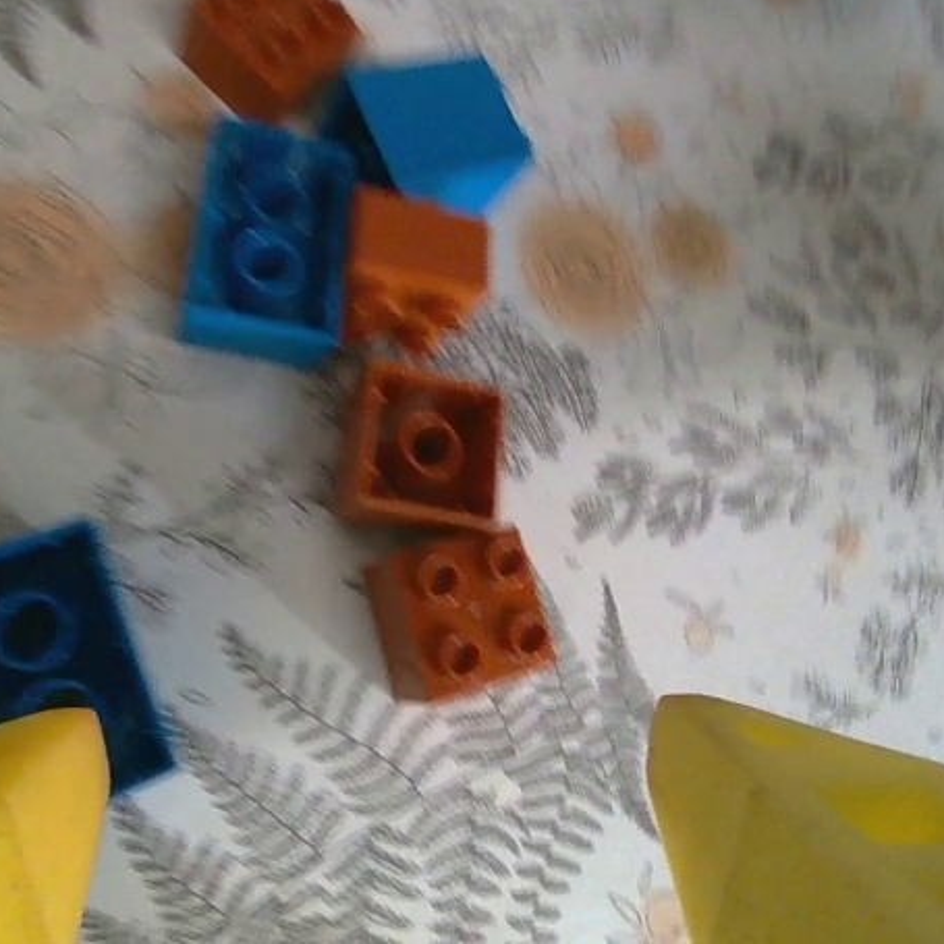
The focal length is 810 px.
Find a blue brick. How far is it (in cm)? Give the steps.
Pixel: (430, 133)
Endpoints: (335, 90), (532, 156)
Size in the image = √((532 − 335)² + (156 − 90)²) = 208 px
Physical size ≈ 4.8 cm
Distance = focal length × physical size ÷ size in the image = 810 × 4.8 ÷ 208 = 18.7 cm
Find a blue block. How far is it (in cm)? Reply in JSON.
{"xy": [19, 613], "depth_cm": 14.1}
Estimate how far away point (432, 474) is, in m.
0.173
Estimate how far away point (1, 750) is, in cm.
8.1
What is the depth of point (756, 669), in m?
0.213
